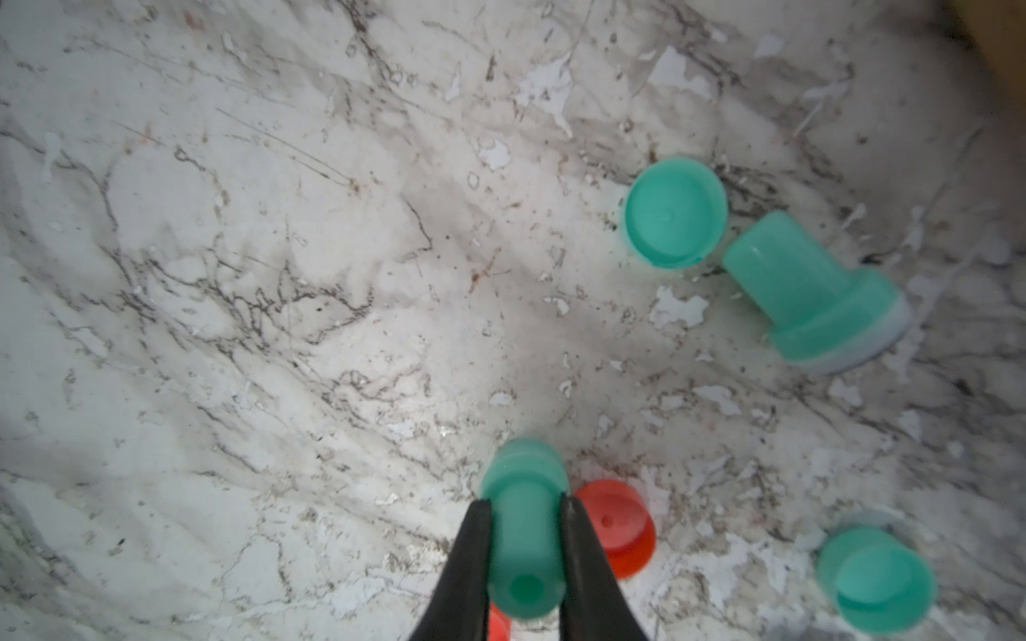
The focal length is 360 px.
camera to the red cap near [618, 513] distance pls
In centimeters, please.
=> 11.1 centimeters
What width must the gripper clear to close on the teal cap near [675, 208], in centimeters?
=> 2.7 centimeters
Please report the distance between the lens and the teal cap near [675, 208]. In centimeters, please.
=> 9.9 centimeters
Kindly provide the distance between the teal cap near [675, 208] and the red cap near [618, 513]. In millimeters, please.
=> 86 millimeters
